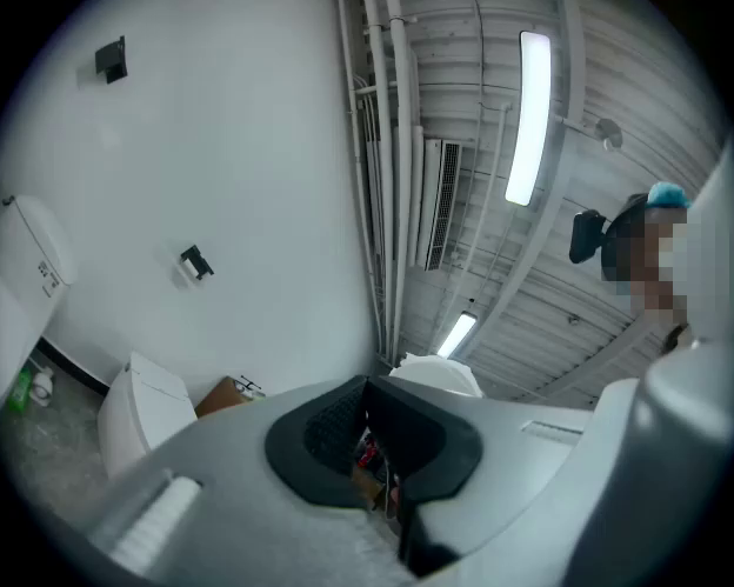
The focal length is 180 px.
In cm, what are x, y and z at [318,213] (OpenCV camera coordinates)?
(-43.8, -71.9, 148.3)

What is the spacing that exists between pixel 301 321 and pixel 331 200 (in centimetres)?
126.4

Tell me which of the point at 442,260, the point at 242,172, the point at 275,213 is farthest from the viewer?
the point at 442,260

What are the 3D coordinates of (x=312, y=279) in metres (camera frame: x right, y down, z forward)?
(-0.551, -0.142, 1.740)

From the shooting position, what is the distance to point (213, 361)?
1087mm

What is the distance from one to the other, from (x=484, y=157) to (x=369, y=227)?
1426 millimetres

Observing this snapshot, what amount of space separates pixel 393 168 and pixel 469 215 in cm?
92.4

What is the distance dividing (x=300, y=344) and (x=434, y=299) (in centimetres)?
204.4

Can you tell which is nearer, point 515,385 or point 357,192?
point 357,192

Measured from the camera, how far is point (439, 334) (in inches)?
114.60

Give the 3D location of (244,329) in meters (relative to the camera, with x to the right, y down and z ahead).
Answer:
(-0.997, 0.299, 1.262)

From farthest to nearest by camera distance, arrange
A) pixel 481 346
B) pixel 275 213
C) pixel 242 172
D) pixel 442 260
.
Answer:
1. pixel 481 346
2. pixel 442 260
3. pixel 275 213
4. pixel 242 172

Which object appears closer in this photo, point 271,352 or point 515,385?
point 271,352

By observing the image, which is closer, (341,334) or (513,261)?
(513,261)

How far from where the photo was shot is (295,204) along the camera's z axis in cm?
126.4

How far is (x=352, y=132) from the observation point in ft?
4.462

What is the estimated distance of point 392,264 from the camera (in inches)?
87.63

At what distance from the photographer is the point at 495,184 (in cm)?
128.6

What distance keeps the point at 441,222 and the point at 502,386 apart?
11.739ft

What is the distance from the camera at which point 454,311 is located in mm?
2593

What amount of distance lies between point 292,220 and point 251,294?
669mm

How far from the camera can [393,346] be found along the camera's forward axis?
3.683 m

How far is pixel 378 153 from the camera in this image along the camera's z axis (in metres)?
1.460
